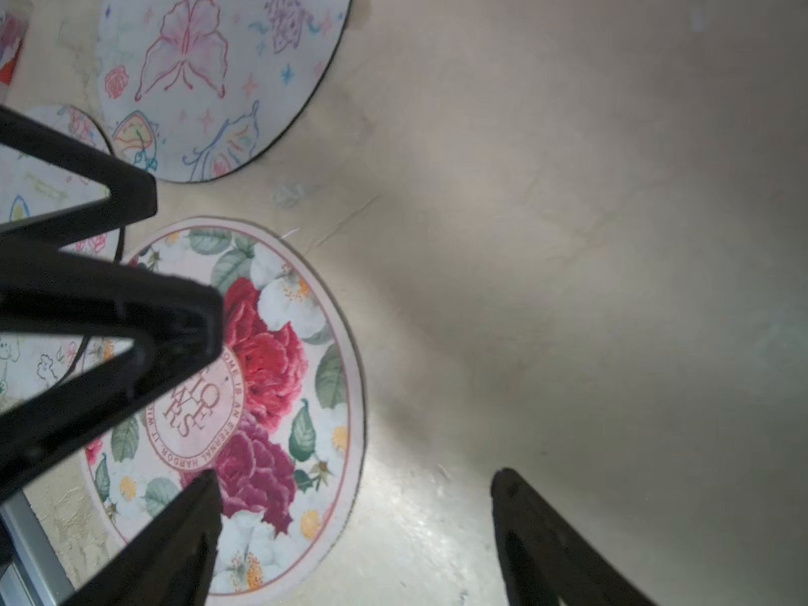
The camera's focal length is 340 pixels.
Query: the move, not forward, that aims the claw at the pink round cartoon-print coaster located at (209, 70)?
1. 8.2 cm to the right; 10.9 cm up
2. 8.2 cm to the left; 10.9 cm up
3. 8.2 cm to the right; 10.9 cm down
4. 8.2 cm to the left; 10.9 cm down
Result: 2
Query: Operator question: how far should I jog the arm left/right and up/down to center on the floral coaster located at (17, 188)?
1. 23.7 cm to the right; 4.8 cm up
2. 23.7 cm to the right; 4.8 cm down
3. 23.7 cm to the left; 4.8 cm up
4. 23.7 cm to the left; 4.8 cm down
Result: 3
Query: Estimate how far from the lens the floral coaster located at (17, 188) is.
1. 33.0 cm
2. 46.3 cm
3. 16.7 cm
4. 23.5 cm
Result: 4
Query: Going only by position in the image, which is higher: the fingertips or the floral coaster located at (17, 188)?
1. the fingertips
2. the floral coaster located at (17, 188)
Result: 2
